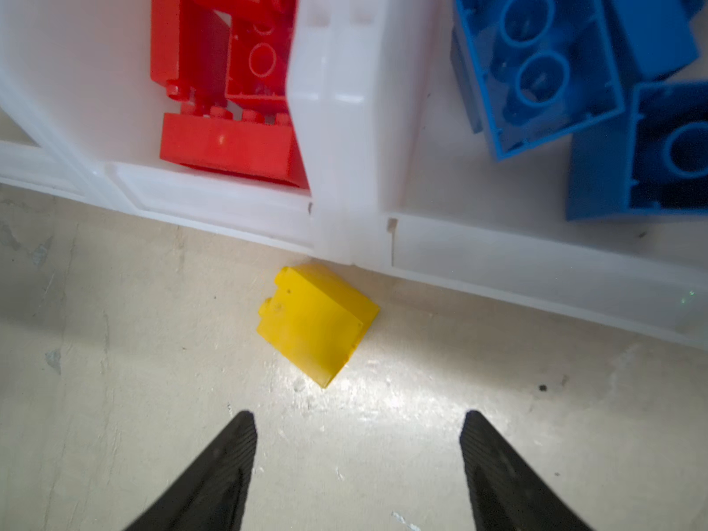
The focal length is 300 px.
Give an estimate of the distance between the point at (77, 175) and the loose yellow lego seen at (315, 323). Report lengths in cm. 11.5
